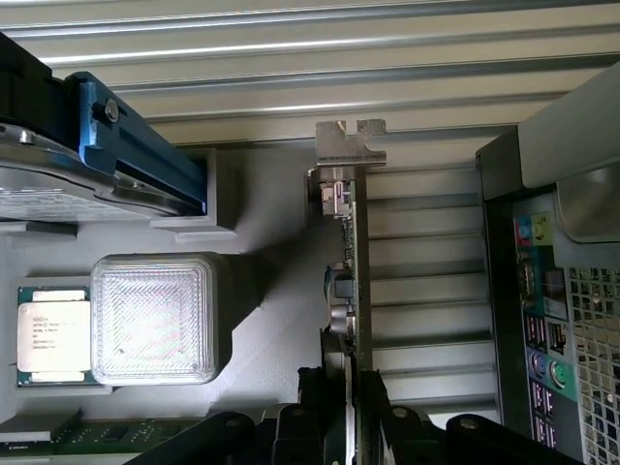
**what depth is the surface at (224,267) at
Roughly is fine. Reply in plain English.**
9 cm.

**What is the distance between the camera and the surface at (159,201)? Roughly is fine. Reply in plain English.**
16 cm.

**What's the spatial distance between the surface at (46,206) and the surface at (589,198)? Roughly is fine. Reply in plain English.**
It's about 22 cm.

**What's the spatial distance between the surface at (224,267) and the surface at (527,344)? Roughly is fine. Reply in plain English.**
It's about 18 cm.

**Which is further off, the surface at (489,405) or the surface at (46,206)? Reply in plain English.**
The surface at (489,405) is farther.

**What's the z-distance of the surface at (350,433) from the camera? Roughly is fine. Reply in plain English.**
That's 13 cm.

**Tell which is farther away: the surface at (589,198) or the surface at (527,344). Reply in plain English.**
The surface at (527,344) is further away.

